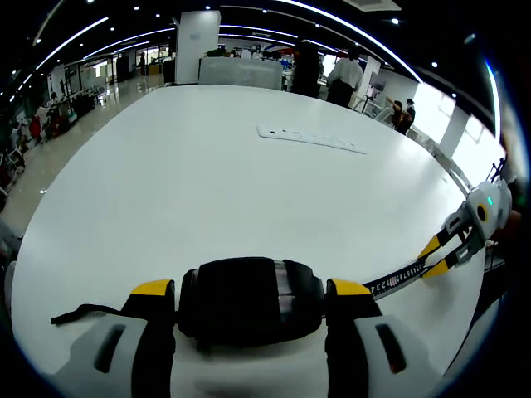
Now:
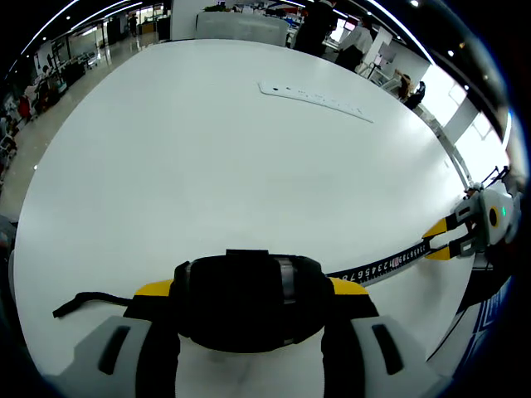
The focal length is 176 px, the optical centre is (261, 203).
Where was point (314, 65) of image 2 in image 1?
[309, 105]
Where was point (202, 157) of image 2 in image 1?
[207, 195]
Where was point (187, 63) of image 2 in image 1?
[192, 108]
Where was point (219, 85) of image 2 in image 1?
[221, 130]
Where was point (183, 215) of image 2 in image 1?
[188, 244]
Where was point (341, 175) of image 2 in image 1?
[336, 206]
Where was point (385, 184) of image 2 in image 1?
[381, 210]
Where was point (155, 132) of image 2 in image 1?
[164, 170]
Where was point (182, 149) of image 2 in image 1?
[189, 187]
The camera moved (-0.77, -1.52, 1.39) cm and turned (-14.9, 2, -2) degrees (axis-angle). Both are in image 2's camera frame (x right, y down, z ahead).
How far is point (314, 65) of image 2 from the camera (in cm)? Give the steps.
Same point in image 1: (309, 105)
Lens distortion: too large to triangulate
Estimated depth ~ 50.9 cm
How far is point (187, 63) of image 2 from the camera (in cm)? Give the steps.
Same point in image 1: (192, 108)
Lens distortion: too large to triangulate
Estimated depth ~ 30.9 cm
